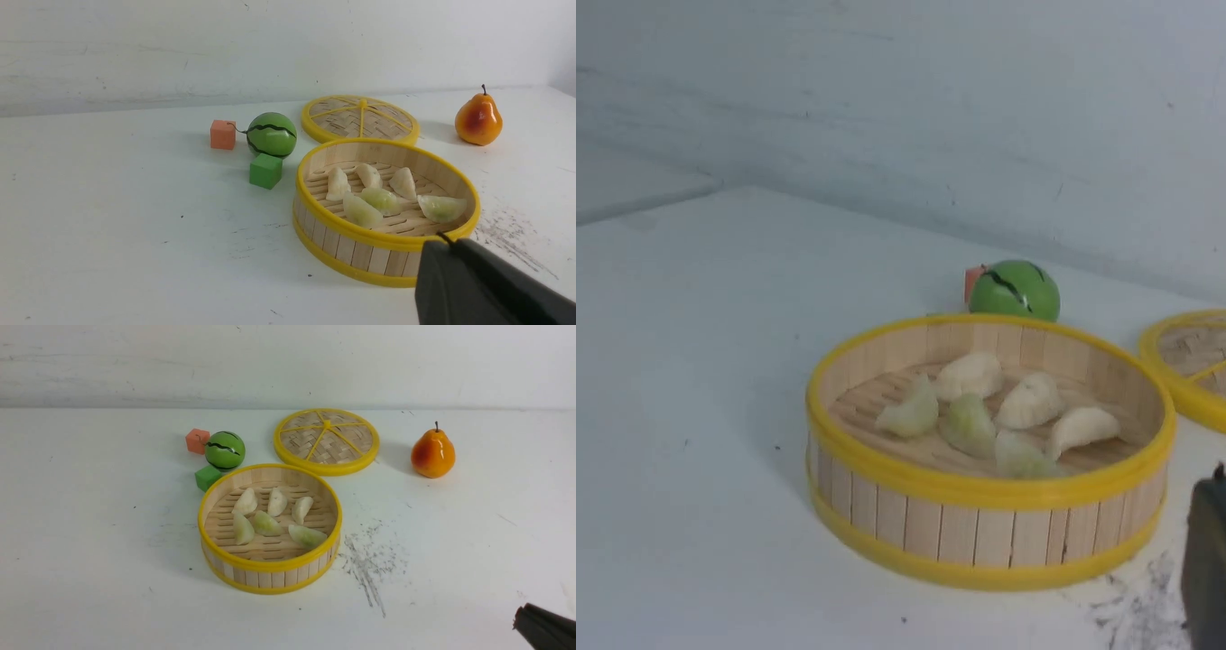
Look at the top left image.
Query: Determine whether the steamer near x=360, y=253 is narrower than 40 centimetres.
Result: Yes
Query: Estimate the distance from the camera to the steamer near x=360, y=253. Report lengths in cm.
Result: 43.3 centimetres
